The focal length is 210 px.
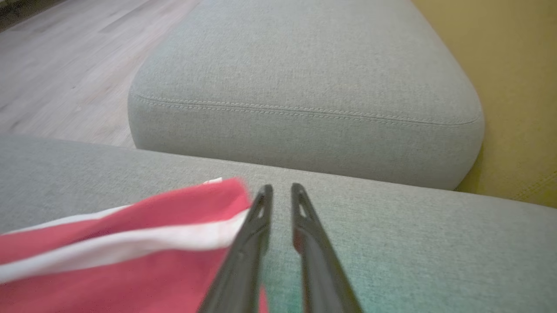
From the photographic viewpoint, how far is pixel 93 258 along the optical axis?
122 mm

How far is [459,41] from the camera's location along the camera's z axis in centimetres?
41.4

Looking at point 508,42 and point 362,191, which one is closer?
point 362,191

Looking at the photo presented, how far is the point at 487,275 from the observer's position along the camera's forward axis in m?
0.131

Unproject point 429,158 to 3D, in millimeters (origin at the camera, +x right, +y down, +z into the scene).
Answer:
(208, -21, 292)

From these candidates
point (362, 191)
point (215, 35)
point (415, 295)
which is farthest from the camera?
point (215, 35)

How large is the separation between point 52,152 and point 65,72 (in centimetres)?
117.0

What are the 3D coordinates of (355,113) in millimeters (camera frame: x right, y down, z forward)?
(99, -78, 276)

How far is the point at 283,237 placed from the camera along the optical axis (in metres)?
0.137

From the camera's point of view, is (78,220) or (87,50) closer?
(78,220)

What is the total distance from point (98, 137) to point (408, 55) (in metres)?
0.906

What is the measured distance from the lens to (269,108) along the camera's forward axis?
0.926 feet

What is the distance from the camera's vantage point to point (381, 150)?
28.9 cm

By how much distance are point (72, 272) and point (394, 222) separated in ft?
0.687

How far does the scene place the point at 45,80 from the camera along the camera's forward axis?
36.00 inches

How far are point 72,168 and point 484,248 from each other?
1.092ft

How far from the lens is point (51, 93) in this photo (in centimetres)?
85.8

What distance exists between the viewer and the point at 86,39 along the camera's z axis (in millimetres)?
1143

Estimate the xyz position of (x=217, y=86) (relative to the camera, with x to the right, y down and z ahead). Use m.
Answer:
(-0.083, -0.119, 0.290)

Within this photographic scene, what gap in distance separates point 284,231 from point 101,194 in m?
0.144

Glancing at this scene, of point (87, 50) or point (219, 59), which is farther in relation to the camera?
point (87, 50)

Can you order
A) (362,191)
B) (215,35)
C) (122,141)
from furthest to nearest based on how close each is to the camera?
(122,141), (215,35), (362,191)

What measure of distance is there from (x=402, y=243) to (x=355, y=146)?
0.556ft
